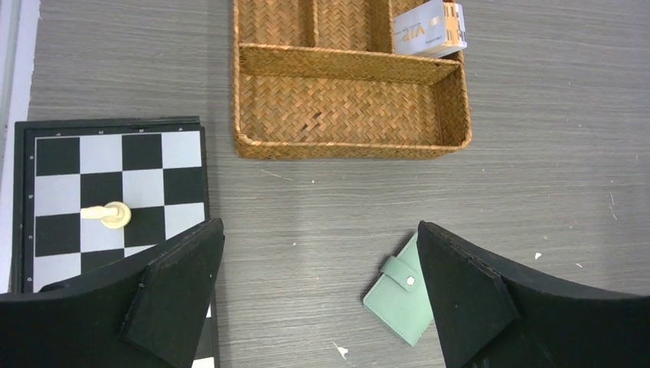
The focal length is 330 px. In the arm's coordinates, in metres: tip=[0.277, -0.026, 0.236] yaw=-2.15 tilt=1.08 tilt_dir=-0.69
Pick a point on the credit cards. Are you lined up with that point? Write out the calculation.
Credit cards: at (428, 28)
Spot straight below the gripper: (281, 240)
Offset right in the image ≈ 0.153 m
Offset up in the image ≈ 0.233 m
Image right, in the arm's axes = (cos(yaw), sin(yaw)) = (cos(-2.15), sin(-2.15)) = (-0.547, -0.837)
Image up, in the arm's axes = (-sin(yaw), cos(yaw)) = (0.837, -0.547)
Move = offset right × image right + offset up × image up = 0.153 × (-0.547, -0.837) + 0.233 × (0.837, -0.547) = (0.111, -0.256) m
Target = tip + move = (0.277, -0.026) + (0.111, -0.256) = (0.388, -0.282) m
Distance to move = √(0.111² + (-0.256)²) = 0.279 m
Lined up (within 0.02 m)? 0.279 ≥ 0.02, so no
